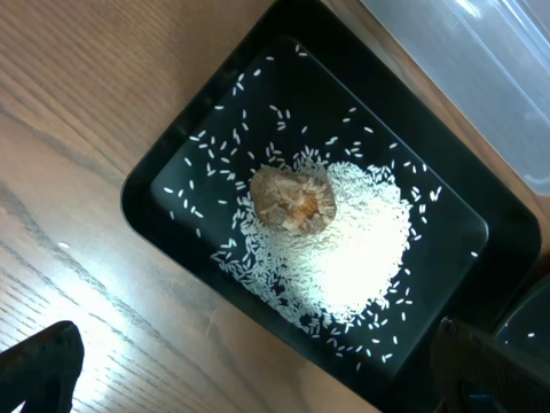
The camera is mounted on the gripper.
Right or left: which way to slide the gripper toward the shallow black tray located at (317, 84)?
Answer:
right
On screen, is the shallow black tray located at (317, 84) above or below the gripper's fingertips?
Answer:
above
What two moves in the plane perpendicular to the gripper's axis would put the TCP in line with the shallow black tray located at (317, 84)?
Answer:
right: 0.045 m / up: 0.032 m
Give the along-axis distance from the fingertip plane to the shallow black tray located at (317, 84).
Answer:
0.220 m
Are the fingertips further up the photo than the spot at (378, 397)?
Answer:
yes
